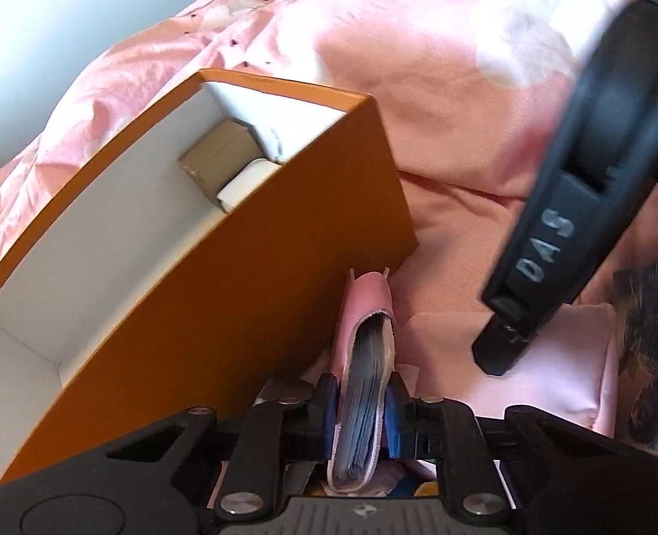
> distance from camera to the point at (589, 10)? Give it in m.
about 0.200 m
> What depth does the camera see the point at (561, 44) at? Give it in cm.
about 21.4 cm
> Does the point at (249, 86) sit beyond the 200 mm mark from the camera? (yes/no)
yes
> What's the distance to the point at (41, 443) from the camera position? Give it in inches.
about 5.9 in
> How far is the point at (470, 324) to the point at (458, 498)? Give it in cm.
about 14.9 cm
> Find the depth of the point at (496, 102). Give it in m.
about 0.230 m
